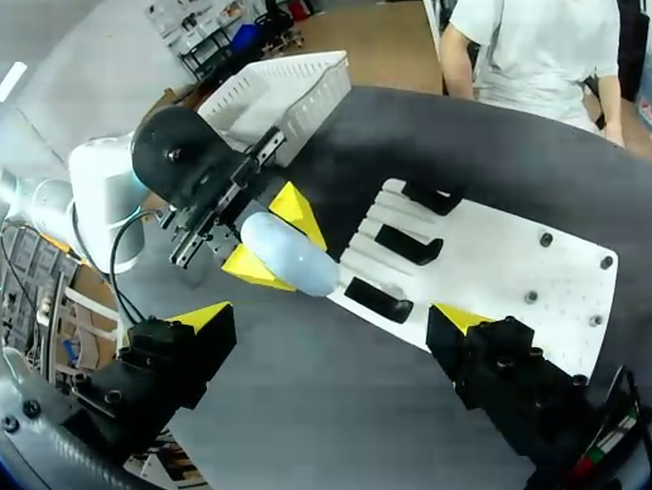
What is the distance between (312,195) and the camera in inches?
14.32

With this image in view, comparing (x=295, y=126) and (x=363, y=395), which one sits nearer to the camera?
(x=363, y=395)

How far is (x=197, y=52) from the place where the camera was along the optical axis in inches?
104.02

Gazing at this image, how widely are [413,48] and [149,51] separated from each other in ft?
11.39

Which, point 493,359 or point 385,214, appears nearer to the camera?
point 493,359

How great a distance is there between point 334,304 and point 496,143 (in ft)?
0.93

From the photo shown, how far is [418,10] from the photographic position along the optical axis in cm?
205.7

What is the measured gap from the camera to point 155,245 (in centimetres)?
48.8

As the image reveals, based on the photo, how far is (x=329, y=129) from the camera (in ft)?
1.36

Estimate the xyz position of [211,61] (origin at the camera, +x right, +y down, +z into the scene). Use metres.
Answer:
(-1.638, -2.460, 2.785)

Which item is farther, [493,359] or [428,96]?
[428,96]

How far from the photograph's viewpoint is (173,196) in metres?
0.18

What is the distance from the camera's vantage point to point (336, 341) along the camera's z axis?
0.26 metres

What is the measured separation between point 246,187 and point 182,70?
414.6 centimetres

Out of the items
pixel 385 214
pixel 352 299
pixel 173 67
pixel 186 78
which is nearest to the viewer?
pixel 352 299

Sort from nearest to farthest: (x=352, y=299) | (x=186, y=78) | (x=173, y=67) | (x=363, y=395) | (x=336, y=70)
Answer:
(x=363, y=395)
(x=352, y=299)
(x=336, y=70)
(x=173, y=67)
(x=186, y=78)

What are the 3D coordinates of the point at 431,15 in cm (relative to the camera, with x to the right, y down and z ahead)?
(69.5, -150.3, 117.5)

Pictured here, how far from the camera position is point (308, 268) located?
0.416ft

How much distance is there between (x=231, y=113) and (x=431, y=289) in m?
0.61

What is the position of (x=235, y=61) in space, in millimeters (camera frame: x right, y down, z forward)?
(-1057, -2009, 2342)

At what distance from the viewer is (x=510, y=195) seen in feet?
0.79

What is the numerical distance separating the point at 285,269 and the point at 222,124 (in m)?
0.59

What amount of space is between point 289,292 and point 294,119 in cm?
25.9
